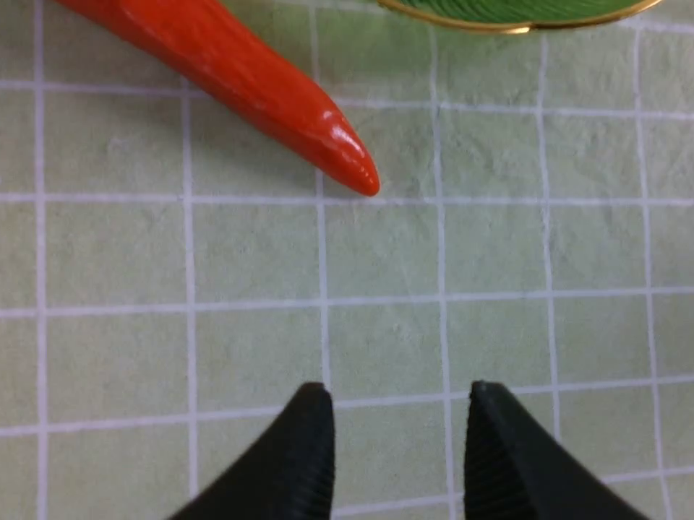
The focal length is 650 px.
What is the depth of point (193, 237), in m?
0.238
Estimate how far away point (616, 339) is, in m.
0.283
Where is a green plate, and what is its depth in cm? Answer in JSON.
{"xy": [508, 22], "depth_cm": 24.3}
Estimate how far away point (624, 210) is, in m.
0.289
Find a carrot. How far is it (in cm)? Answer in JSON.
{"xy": [187, 31], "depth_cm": 21.6}
